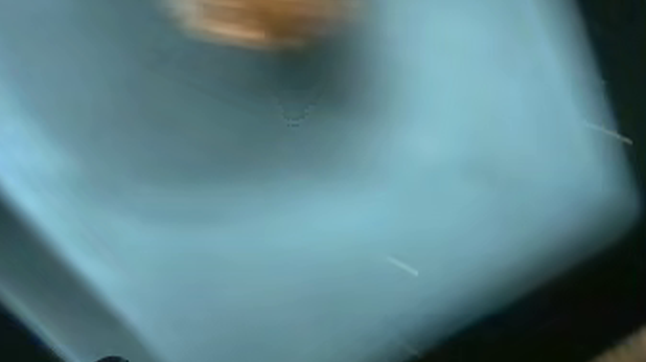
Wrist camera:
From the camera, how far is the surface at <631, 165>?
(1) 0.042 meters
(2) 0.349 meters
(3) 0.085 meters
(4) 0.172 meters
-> 4
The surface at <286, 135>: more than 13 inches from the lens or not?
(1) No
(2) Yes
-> 1
